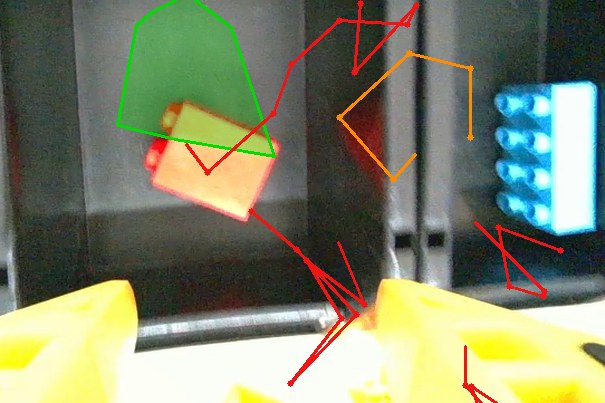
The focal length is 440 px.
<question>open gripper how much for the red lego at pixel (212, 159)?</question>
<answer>Something like 1.3 inches.</answer>
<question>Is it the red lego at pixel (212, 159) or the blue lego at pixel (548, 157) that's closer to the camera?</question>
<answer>the red lego</answer>
